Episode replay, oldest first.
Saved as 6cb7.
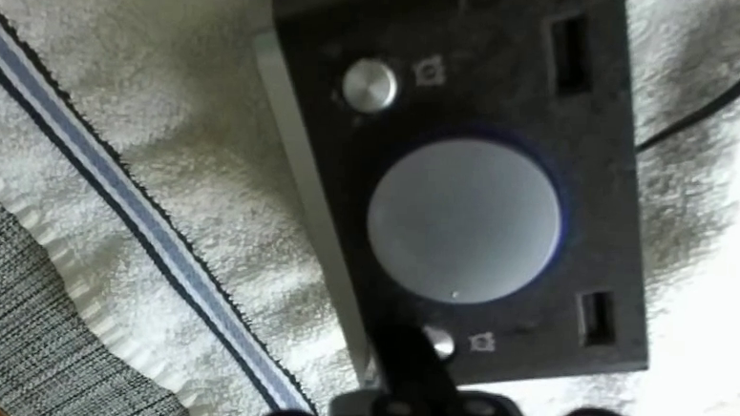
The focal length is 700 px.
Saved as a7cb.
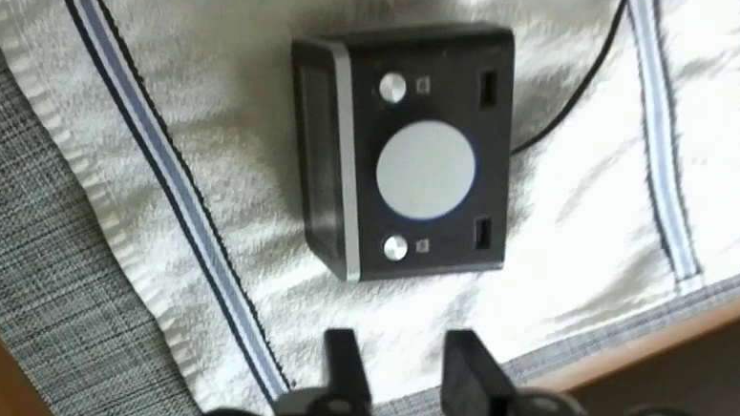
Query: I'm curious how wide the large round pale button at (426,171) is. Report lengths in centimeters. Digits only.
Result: 4.0
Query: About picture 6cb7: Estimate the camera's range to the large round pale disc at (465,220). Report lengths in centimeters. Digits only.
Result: 14.3
